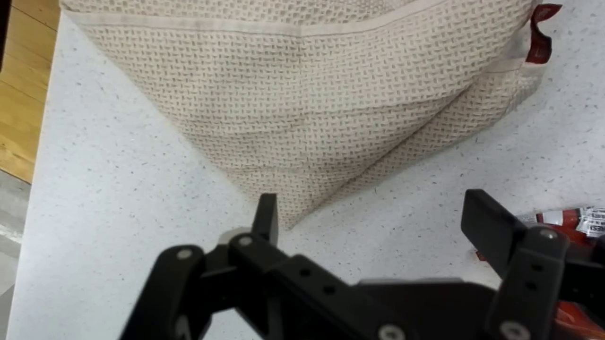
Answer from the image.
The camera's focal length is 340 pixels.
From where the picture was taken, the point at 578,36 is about 21.1 centimetres away.
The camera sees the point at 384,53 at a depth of 20.9 centimetres.
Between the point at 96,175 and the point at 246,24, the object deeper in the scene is the point at 96,175.
